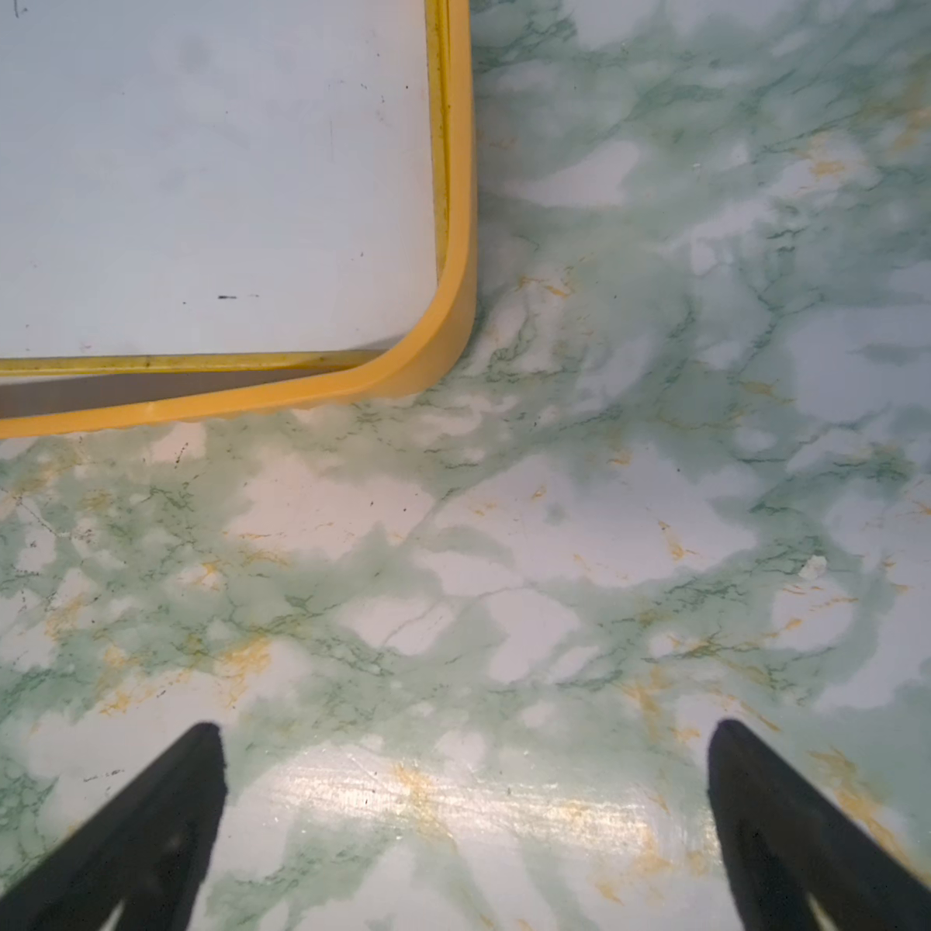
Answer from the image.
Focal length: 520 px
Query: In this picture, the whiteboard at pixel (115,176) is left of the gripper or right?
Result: left
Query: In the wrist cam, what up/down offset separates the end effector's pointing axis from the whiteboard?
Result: 89 mm up
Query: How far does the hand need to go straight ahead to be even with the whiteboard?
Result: 147 mm
